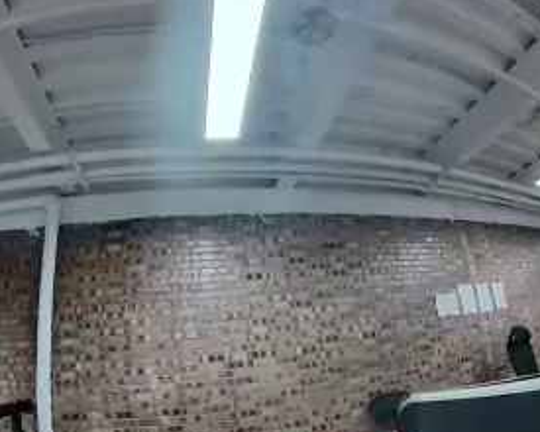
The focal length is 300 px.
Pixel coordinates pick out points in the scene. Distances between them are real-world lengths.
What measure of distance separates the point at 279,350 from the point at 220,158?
4.876 feet

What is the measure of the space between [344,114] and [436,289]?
70.08 inches

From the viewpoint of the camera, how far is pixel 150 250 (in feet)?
7.006

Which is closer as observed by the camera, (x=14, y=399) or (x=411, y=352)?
(x=14, y=399)

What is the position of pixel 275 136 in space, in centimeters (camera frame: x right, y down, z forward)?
(5.6, -67.9, 260.7)

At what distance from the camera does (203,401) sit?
1.703 meters

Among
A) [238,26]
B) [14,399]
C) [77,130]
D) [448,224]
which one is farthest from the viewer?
[448,224]

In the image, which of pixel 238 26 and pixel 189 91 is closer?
pixel 238 26

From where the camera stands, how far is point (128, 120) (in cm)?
211.6

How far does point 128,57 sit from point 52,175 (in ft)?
3.212

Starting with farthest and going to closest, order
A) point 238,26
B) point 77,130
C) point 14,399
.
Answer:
point 77,130 > point 14,399 > point 238,26

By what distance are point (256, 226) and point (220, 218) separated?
0.969 feet

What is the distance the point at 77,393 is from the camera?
1.492 metres

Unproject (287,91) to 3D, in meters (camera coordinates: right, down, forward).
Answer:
(0.140, -0.912, 2.213)

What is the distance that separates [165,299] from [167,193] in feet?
2.945

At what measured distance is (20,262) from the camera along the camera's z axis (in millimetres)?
1815

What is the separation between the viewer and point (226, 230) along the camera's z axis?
7.781 feet

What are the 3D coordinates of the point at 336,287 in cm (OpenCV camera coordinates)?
(55.6, 56.7, 238.2)

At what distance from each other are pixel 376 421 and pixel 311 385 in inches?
24.53

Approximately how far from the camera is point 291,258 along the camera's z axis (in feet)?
7.874

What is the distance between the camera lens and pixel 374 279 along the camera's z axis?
251.4 cm

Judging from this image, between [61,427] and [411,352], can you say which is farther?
[411,352]

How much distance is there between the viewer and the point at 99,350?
66.17 inches
